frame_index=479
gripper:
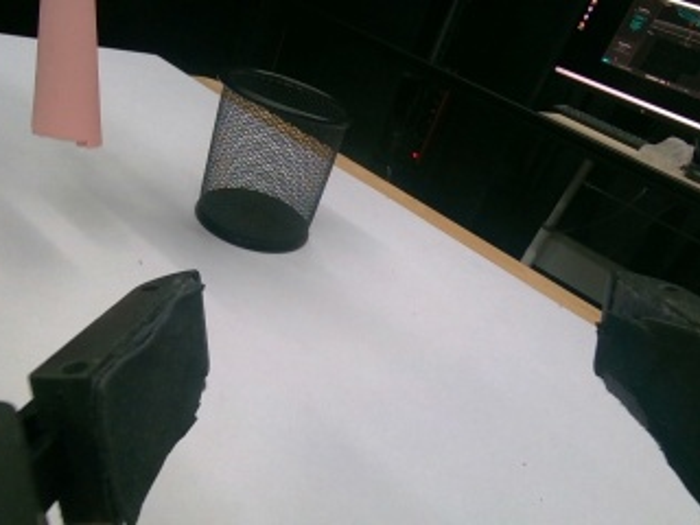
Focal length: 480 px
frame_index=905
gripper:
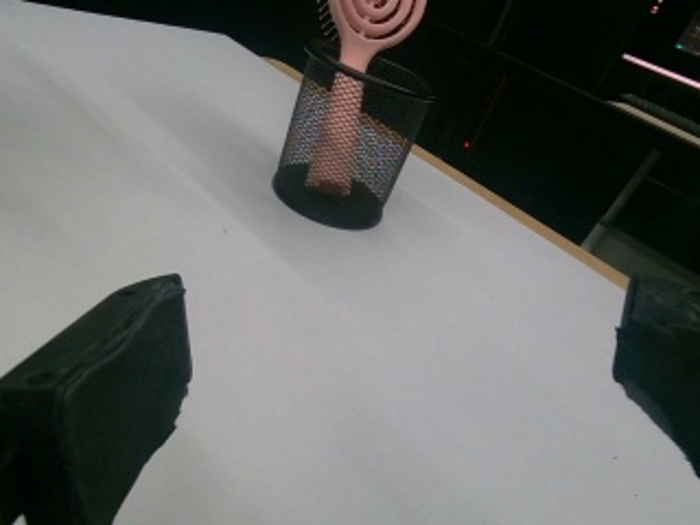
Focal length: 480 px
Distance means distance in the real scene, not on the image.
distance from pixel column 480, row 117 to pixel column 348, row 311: 188.6 cm
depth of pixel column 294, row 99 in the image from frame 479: 34.3 cm
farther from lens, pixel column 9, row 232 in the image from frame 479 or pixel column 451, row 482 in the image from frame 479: pixel column 9, row 232 in the image from frame 479
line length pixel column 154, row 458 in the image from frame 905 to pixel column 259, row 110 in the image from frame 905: 37.2 cm
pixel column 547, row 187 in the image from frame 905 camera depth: 174.1 cm
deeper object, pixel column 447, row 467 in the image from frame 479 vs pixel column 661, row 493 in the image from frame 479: pixel column 661, row 493 in the image from frame 479
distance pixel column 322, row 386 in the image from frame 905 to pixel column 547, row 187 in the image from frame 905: 174.2 cm
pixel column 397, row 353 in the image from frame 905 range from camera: 23.5 cm
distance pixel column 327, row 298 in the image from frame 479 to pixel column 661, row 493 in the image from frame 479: 21.8 cm
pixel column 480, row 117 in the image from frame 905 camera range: 194.6 cm
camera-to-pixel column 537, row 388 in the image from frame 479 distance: 30.0 cm
